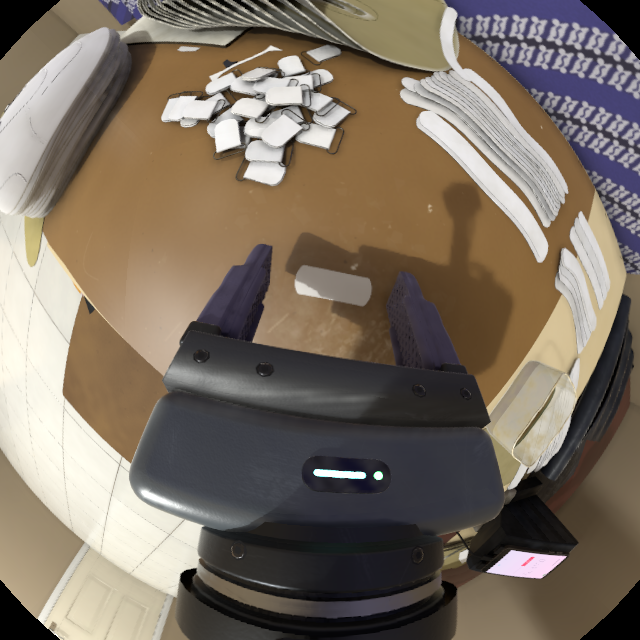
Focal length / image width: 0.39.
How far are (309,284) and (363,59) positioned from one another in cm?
23.8

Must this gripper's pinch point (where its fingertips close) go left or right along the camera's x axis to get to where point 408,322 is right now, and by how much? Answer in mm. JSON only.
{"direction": "right", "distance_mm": 36}

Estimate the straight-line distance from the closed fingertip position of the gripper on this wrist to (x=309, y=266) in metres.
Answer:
0.036

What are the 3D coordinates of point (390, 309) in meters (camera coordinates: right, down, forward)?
(0.044, -0.007, 0.152)

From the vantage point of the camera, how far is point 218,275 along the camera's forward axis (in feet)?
0.588

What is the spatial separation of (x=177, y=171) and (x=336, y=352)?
8.10 inches

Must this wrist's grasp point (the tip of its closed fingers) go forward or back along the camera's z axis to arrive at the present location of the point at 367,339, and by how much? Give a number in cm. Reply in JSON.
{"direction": "forward", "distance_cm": 4.2}

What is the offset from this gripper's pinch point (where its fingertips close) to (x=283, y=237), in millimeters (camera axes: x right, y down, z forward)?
(-35, -35, 26)

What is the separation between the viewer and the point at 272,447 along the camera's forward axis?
1.82 inches

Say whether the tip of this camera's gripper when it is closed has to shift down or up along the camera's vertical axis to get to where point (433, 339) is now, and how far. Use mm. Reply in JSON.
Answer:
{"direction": "down", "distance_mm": 35}

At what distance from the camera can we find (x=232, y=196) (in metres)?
0.169

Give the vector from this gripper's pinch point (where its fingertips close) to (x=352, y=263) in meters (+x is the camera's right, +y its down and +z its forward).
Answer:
(0.016, -0.016, 0.031)

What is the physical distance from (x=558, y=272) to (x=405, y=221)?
0.204m

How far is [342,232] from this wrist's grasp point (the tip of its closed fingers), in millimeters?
48

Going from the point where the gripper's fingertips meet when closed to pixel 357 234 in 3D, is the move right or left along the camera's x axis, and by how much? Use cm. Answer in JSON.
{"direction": "right", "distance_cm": 2.0}

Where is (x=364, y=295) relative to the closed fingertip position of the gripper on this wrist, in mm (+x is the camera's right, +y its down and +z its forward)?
(26, 8, 35)

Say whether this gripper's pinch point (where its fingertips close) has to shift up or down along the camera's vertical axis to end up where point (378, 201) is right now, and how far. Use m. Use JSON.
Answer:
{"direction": "up", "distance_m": 0.065}

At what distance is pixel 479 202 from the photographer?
0.175 metres

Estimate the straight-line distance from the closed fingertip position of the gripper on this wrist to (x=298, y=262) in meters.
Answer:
0.041

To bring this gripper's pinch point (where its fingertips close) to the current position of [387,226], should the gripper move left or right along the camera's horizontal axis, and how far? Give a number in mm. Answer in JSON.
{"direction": "right", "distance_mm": 44}
